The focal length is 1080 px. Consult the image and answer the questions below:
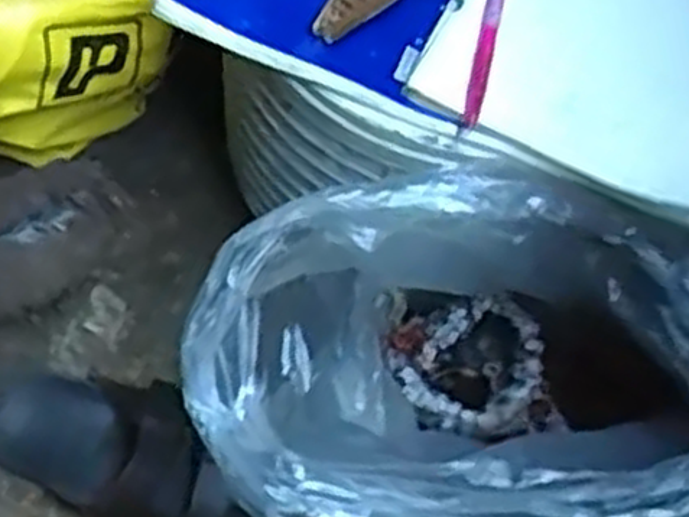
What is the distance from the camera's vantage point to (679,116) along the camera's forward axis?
54.2cm

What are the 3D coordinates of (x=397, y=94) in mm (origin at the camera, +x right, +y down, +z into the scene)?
(25, -79, 513)

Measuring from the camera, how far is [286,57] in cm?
50.8

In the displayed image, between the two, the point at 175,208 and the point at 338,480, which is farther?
the point at 175,208

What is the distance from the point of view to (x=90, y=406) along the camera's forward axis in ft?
2.538

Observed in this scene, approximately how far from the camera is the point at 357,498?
1.588 ft

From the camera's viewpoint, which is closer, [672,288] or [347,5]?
[347,5]

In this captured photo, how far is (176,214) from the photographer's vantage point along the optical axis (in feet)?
2.830

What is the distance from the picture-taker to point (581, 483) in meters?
0.477

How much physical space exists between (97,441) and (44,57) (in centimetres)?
27.3

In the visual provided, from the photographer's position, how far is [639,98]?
0.552 m

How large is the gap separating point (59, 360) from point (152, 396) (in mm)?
95

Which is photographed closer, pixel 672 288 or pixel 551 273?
pixel 672 288

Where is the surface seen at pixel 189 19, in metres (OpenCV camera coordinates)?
(-0.075, -0.115, 0.509)

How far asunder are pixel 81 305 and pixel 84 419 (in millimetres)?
109

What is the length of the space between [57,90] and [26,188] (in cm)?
7.2

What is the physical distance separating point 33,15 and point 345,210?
29.5cm

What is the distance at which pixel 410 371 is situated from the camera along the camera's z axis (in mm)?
710

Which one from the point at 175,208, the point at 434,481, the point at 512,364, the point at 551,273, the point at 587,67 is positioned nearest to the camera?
the point at 434,481

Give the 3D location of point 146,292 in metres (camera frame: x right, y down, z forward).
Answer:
(-0.158, 0.027, 0.852)

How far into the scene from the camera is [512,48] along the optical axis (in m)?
0.578

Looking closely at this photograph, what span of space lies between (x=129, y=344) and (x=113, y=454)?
0.348 feet

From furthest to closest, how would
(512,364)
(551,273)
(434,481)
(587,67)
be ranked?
(512,364)
(551,273)
(587,67)
(434,481)
